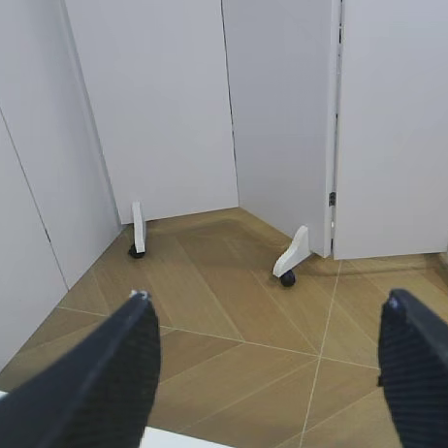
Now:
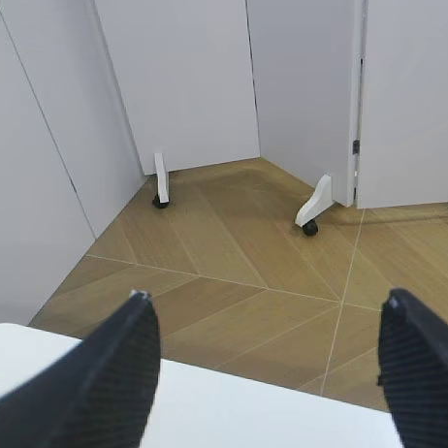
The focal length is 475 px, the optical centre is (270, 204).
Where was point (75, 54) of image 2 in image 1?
[56, 106]
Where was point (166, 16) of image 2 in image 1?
[148, 71]
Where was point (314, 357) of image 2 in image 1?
[291, 414]
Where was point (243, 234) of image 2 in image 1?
[220, 285]
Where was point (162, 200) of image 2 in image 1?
[138, 250]
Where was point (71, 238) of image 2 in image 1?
[42, 289]
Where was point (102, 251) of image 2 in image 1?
[74, 303]
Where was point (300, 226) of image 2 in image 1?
[277, 277]
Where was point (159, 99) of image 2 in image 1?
[139, 150]
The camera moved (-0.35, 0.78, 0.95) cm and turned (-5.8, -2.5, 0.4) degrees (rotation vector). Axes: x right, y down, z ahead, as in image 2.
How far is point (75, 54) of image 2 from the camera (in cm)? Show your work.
Match in image 1: (56, 106)
Lens distortion: small
With the camera's turn undone = (56, 106) rotated by (5.8, 2.5, -0.4) degrees = (74, 58)
Disparity in y = 58 - 54 = 4 px, too small to triangulate
Depth ≈ 123.6 cm
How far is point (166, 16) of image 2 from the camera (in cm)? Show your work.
Match in image 1: (148, 71)
Lens distortion: small
With the camera's turn undone = (148, 71) rotated by (5.8, 2.5, -0.4) degrees = (165, 20)
Disparity in y = 20 - 16 = 4 px, too small to triangulate
Depth ≈ 127.7 cm
